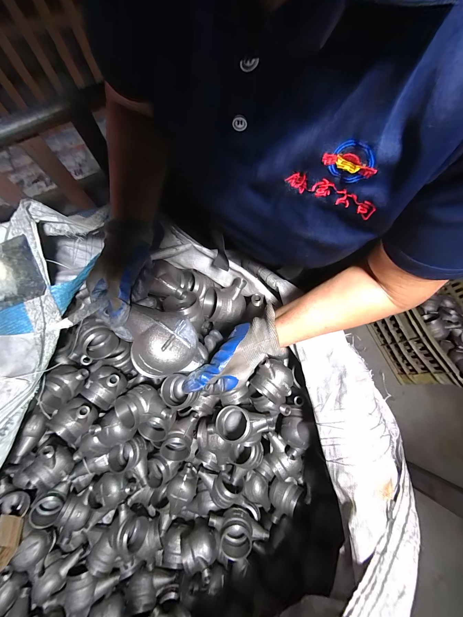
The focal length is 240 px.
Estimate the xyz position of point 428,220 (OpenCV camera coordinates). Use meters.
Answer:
(0.152, -0.068, 0.183)

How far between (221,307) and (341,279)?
0.841 ft

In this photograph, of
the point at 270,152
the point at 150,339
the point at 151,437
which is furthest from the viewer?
the point at 151,437

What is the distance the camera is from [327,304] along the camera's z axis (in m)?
0.302

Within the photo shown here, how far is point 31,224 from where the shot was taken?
0.437 metres

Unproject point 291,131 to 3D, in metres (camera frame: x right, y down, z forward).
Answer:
(0.042, -0.124, 0.165)

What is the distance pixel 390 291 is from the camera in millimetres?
274

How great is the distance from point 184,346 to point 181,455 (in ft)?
1.558

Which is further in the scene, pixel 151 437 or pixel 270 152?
pixel 151 437

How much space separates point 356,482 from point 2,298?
71.2 centimetres

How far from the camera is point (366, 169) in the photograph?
0.153 m

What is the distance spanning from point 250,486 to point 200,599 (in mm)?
292

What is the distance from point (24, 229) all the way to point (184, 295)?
31.7 cm

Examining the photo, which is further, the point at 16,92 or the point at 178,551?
the point at 16,92

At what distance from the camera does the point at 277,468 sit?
599 millimetres

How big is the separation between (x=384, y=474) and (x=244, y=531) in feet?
1.336

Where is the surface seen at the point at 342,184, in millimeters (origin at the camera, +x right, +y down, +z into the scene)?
(80, -90, 172)

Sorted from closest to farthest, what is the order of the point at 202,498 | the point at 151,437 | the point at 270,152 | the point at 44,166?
the point at 270,152, the point at 44,166, the point at 151,437, the point at 202,498

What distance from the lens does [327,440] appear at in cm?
43.3

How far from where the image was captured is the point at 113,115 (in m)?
0.303

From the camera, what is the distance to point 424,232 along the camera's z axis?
19.3 cm

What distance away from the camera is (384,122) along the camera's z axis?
132 millimetres

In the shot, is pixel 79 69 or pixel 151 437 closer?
pixel 151 437
